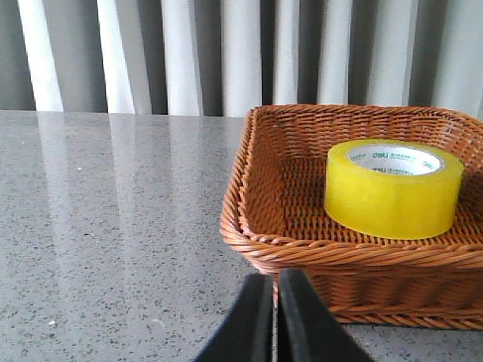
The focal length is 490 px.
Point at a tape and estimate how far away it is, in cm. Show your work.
Pixel: (390, 188)
Edge pixels: (326, 180), (456, 197)
Size in pixels = √((456 - 326)² + (197 - 180)²) = 131 px
Physical size ≈ 10.4 cm
Depth = focal length · physical size / size in pixels = 490 · 10.4 / 131 = 38.9 cm
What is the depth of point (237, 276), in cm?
34.5
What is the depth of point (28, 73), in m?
0.78
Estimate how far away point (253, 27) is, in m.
0.73
